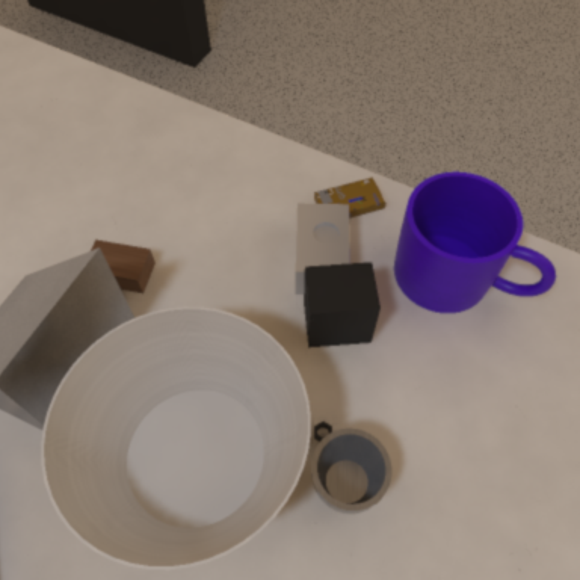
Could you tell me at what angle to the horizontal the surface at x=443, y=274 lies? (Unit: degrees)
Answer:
89 degrees
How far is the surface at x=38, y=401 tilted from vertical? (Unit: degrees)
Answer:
0 degrees
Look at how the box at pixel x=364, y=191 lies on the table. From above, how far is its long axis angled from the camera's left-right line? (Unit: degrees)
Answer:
19 degrees
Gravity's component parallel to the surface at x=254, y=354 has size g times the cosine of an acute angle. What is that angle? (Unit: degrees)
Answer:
22 degrees
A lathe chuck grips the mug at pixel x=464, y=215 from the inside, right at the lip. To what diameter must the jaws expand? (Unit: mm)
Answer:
76 mm
